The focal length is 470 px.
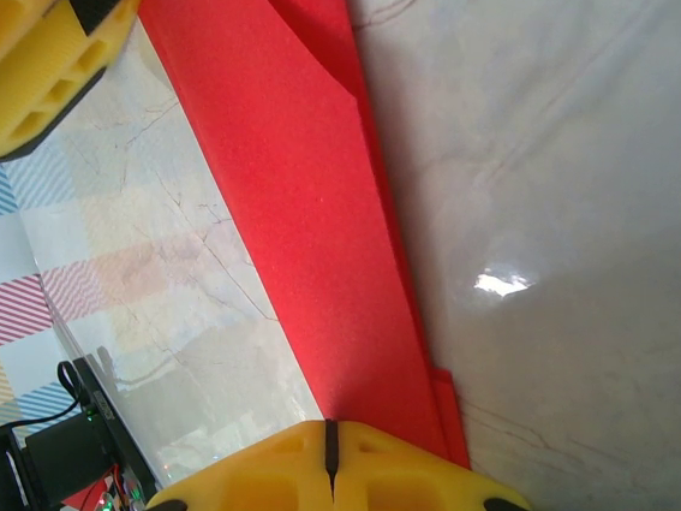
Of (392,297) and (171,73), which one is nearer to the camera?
(392,297)

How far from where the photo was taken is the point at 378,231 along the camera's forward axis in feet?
0.219

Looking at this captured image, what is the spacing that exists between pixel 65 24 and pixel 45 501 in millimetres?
399

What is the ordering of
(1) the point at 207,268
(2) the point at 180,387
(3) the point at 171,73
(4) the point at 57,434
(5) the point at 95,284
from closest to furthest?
(3) the point at 171,73, (1) the point at 207,268, (2) the point at 180,387, (5) the point at 95,284, (4) the point at 57,434

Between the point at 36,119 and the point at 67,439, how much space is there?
35.7 centimetres

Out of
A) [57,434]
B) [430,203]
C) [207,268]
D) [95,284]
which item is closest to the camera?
[430,203]

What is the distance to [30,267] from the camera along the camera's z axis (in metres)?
0.600

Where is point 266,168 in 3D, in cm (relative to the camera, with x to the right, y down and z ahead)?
(-1.3, -1.5, 8.4)

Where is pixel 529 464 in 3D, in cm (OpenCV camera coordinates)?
(2.5, 2.7, 6.1)

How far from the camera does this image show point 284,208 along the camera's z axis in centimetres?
8.3

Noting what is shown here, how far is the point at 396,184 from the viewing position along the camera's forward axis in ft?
0.213

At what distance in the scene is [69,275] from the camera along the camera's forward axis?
357mm

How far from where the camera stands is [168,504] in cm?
6.0

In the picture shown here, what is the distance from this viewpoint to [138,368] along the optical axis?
0.250m

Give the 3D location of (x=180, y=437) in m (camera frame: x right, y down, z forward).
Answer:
(-0.077, 0.087, 0.221)

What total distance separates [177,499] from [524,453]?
0.046 metres

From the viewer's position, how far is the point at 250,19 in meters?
0.074

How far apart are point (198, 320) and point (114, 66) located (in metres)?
0.080

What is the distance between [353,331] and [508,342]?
0.028 meters

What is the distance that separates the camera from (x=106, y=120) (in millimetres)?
161

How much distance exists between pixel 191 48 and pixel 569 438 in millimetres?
90

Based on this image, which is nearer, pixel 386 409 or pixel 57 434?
pixel 386 409

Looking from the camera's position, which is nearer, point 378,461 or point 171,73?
point 378,461
